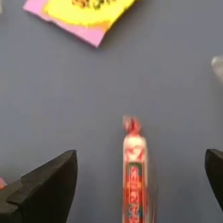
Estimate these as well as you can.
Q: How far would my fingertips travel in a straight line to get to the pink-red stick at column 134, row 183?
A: Looks like 13 mm.
